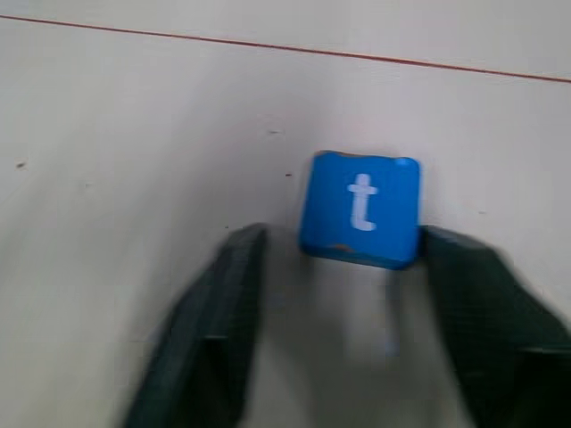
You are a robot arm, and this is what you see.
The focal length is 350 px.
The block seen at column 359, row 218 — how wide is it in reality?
Approximately 3.1 cm
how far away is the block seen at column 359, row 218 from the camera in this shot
Approximately 9.6 cm
